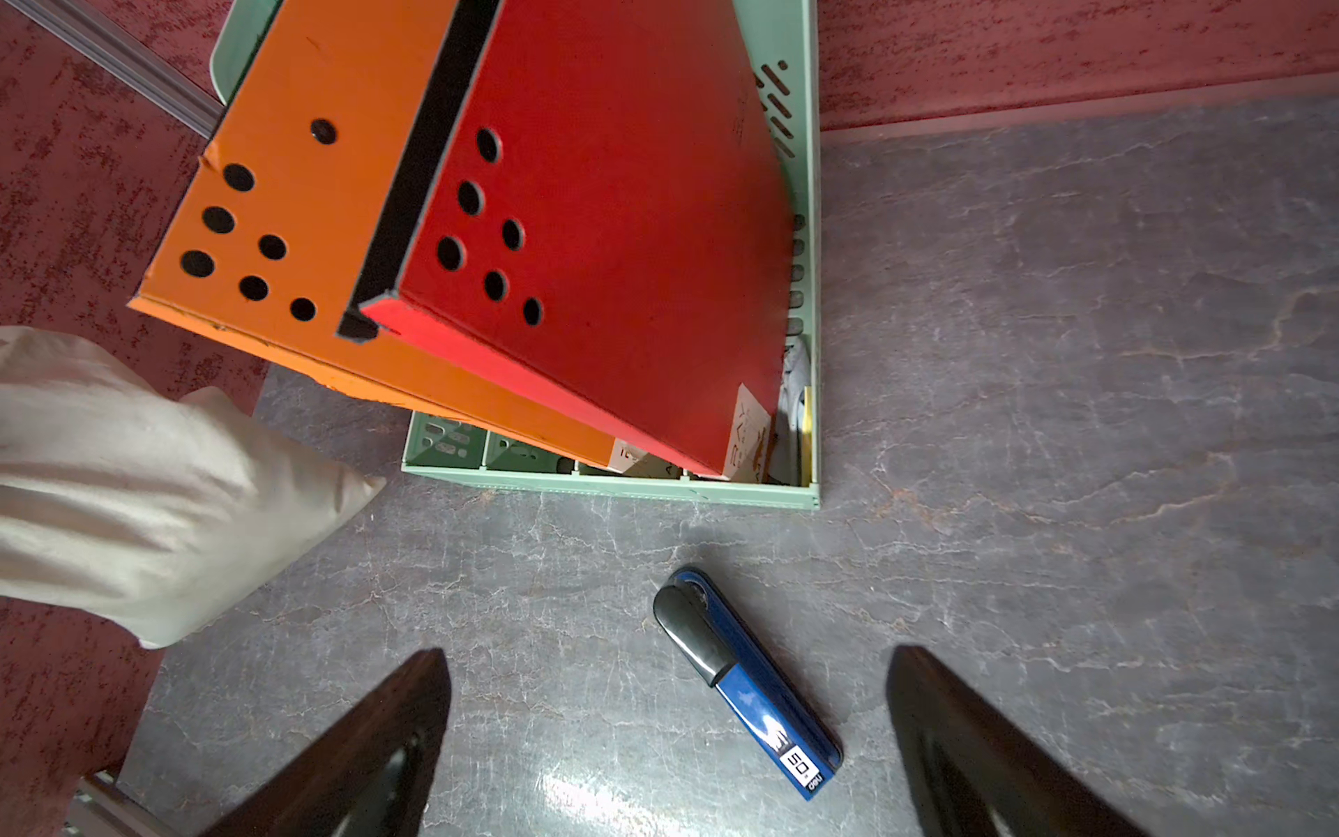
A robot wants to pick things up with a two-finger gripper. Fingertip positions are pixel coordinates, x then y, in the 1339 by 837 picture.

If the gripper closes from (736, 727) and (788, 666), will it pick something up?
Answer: Yes

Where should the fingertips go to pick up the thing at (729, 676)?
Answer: [[697, 697], [769, 633]]

